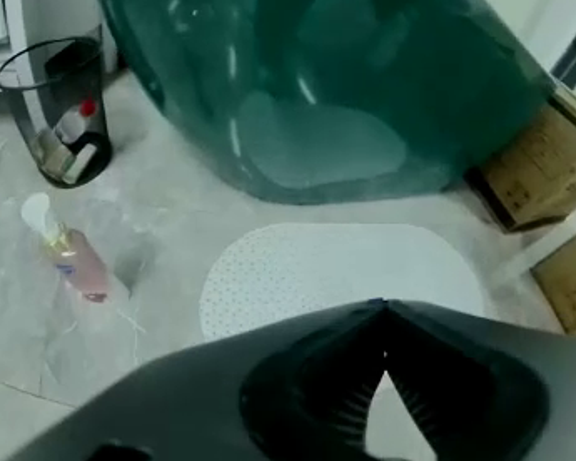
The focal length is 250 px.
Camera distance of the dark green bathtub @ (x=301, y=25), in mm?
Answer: ~232 mm
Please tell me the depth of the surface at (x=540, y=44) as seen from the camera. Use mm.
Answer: ~652 mm
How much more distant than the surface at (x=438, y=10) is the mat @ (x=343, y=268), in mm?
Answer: ~381 mm
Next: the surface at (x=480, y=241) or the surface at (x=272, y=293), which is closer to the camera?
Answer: the surface at (x=272, y=293)
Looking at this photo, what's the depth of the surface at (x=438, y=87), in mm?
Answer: ~326 mm
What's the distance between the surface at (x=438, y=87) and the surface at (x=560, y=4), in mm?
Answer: ~1460 mm
